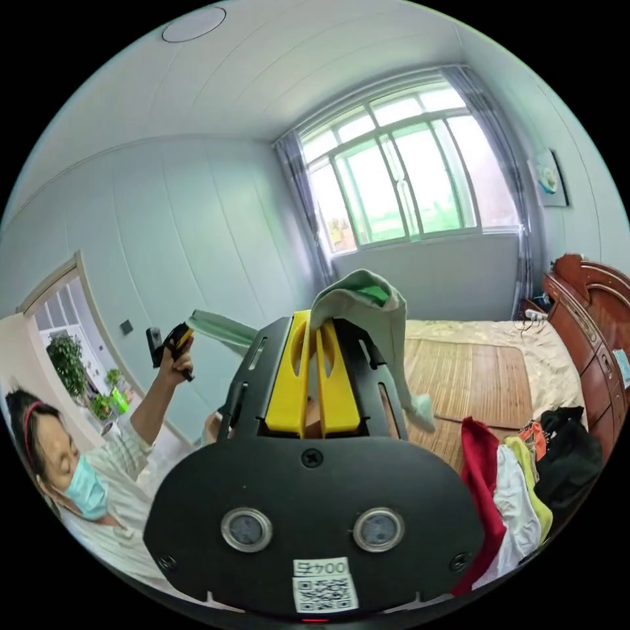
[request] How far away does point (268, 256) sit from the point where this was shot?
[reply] approximately 9.1 ft
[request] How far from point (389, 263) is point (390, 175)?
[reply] approximately 4.5 ft
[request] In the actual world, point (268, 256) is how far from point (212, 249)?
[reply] approximately 3.0 ft
